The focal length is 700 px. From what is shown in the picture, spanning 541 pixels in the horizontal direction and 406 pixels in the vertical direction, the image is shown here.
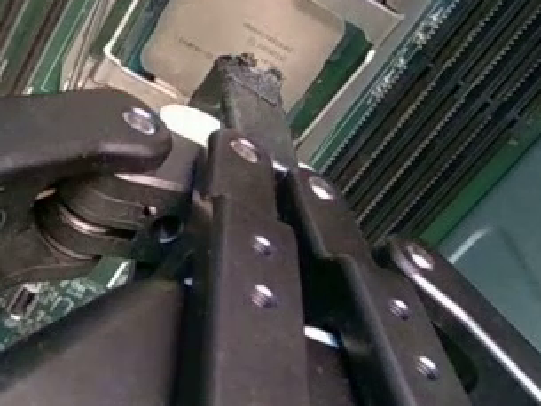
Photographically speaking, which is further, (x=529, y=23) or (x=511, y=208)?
(x=511, y=208)

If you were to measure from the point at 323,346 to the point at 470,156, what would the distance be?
132 millimetres

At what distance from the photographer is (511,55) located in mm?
195

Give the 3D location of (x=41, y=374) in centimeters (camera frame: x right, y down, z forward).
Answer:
(-2.2, 1.6, 6.6)

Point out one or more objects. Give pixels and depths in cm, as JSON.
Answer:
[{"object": "cpu", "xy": [220, 18], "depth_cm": 17.6}]

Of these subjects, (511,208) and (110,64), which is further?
(511,208)

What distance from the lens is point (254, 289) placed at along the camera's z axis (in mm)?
85

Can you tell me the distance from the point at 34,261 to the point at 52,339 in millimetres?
36

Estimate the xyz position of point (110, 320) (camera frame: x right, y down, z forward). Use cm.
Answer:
(-1.8, 1.3, 7.7)

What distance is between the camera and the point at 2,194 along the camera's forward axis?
8.8cm

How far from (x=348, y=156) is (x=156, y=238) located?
4.13 inches

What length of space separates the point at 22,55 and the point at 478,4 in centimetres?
12.2

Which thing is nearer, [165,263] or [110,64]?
[165,263]

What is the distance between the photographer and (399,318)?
0.316ft

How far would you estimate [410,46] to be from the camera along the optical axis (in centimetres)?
19.3

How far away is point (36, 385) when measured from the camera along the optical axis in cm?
6.4

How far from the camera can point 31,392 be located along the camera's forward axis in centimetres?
6.3

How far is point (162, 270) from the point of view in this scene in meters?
0.11
